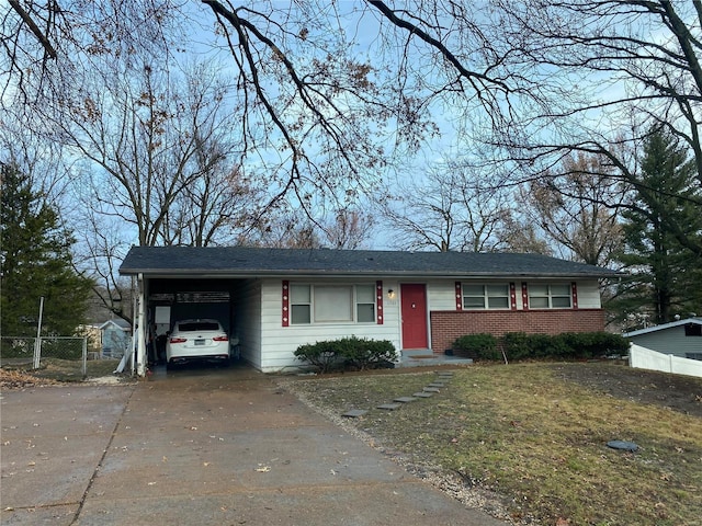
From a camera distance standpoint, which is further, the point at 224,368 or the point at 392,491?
the point at 224,368

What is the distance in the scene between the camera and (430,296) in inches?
632

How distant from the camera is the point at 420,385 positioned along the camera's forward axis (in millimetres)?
10719

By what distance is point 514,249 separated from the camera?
115ft

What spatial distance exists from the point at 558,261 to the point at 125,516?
1841 cm

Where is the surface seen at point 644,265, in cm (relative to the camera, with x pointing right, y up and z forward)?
(1844, -17, 3178)

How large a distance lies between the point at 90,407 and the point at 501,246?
29.9 m

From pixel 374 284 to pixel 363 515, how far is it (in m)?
11.5

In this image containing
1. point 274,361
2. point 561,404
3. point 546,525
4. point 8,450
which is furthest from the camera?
point 274,361

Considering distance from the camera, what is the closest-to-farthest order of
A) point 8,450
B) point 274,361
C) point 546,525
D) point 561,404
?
point 546,525, point 8,450, point 561,404, point 274,361

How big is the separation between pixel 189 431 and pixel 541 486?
15.2 feet

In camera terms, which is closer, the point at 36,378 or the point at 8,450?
the point at 8,450

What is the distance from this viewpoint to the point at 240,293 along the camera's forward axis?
58.1 feet

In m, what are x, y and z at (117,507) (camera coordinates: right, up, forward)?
(-1.87, -1.97, 4.06)

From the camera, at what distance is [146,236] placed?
27.8 meters

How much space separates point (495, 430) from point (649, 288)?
103ft

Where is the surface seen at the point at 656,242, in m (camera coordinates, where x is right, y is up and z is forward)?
(19.14, 1.27, 31.69)

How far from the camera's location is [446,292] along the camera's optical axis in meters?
16.3

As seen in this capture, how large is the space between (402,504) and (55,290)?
26200 mm

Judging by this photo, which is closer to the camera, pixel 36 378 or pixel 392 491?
pixel 392 491

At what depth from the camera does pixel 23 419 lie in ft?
25.6

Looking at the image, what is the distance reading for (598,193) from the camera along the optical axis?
1275cm

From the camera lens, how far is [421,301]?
16000 mm
